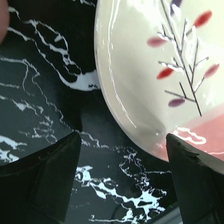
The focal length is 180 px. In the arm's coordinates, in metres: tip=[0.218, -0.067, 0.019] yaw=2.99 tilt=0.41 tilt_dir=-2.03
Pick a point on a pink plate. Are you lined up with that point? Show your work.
Pink plate: pixel (201, 56)
Spot straight below the gripper: (122, 130)
Gap right in the picture ≈ 0.055 m
Gap up in the picture ≈ 0.064 m
Picture right, in the arm's axes = (cos(yaw), sin(yaw)) = (cos(2.99), sin(2.99)) = (-0.989, 0.151)
Picture up, in the arm's axes = (-sin(yaw), cos(yaw)) = (-0.151, -0.989)
Move = gap right × picture right + gap up × picture up = 0.055 × (-0.989, 0.151) + 0.064 × (-0.151, -0.989) = (-0.064, -0.055) m
Goal = tip + move = (0.218, -0.067) + (-0.064, -0.055) = (0.154, -0.122) m
Length of the move = √((-0.064)² + (-0.055)²) = 0.084 m
Lined up (within 0.02 m)? 0.084 ≥ 0.02, so no
